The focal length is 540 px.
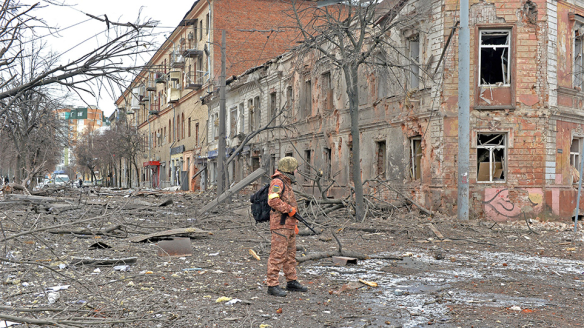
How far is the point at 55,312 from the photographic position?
501cm

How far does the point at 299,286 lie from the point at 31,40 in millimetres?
4068

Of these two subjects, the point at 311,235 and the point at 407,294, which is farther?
the point at 311,235

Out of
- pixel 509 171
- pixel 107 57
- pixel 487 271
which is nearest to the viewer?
pixel 107 57

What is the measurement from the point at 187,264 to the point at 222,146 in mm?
13091

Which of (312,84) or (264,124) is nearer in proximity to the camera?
(312,84)

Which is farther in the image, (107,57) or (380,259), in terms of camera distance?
(380,259)

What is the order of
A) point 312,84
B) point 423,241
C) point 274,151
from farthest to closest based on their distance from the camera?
point 274,151
point 312,84
point 423,241

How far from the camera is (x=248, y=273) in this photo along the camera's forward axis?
7871 millimetres

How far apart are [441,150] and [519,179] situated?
2.43m

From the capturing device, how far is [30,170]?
22.4 metres

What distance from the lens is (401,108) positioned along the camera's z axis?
17.9 metres

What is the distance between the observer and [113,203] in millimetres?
18766

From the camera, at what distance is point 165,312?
443 centimetres

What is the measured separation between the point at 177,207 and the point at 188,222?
659cm

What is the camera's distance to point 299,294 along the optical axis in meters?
6.54

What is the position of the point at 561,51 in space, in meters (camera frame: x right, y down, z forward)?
(8.47, -3.52, 16.83)

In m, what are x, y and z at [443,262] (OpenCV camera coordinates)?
(2.56, 1.66, 9.04)

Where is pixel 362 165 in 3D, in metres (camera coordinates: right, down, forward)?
(2.69, 0.05, 20.42)

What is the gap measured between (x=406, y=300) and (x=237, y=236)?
6360 mm

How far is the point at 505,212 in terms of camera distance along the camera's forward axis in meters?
15.8

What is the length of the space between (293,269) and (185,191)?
32.7 meters

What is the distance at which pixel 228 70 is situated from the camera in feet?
117
